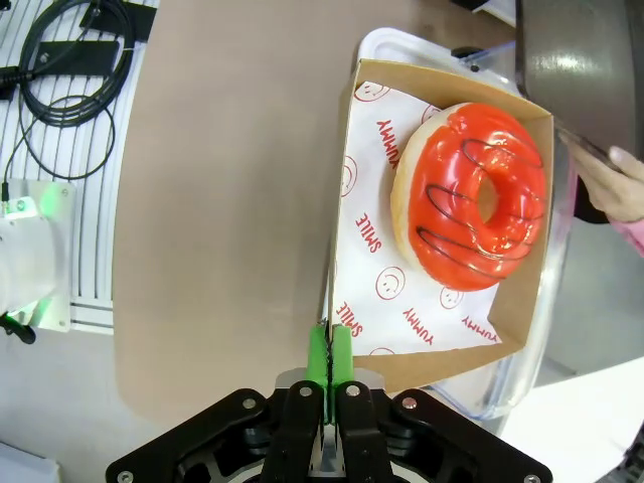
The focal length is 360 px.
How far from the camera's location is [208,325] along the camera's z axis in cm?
41.8

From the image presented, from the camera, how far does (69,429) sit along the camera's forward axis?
114.2 cm

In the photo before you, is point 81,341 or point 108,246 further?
point 81,341

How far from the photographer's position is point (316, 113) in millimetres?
412

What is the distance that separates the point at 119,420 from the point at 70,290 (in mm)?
1046

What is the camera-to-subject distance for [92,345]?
1.138 metres

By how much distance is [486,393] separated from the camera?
344 mm

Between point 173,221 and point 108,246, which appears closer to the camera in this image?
point 173,221

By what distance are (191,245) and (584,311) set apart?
2.544 meters

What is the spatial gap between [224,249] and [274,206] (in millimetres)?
75

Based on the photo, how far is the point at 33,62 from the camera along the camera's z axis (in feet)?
1.264

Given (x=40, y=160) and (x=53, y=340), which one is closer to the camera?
(x=40, y=160)

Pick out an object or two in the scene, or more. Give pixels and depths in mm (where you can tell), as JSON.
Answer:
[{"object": "cardboard tray", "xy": [436, 347], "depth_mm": 237}, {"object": "red-glazed donut", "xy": [470, 194]}]

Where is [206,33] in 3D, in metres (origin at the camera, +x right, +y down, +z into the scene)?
(-0.136, -0.254, 0.358)

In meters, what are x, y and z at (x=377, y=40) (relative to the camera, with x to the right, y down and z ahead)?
(0.067, -0.257, 0.392)

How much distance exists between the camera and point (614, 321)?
2.182 metres

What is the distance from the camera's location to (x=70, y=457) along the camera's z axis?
1.157 m

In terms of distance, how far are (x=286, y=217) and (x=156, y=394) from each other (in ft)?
0.932
